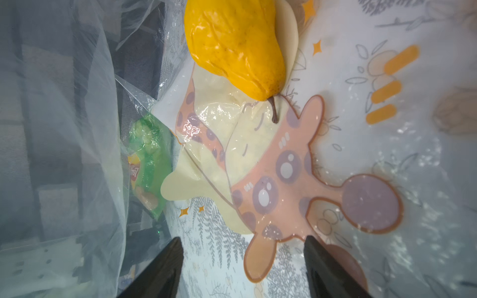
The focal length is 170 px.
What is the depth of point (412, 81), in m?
0.077
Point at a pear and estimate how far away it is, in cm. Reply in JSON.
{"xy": [232, 46], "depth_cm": 11.5}
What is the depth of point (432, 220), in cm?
7.1
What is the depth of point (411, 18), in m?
0.078
